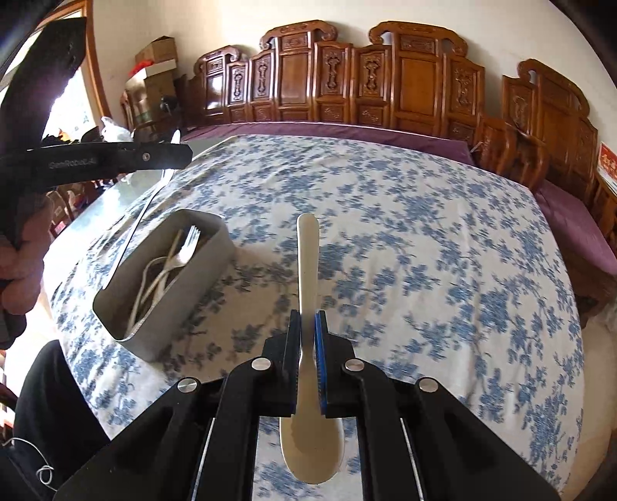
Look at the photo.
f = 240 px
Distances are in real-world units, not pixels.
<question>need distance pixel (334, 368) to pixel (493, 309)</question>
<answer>Roughly 25.9 centimeters.</answer>
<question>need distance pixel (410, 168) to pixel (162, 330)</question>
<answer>Roughly 54.0 centimeters.</answer>
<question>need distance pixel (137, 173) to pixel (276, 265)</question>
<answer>Roughly 81.3 centimeters.</answer>
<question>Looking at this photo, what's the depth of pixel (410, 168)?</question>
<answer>Roughly 46.7 centimeters.</answer>
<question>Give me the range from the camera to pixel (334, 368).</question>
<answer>Roughly 8.1 centimeters.</answer>
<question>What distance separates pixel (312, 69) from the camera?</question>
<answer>Roughly 103.5 centimeters.</answer>
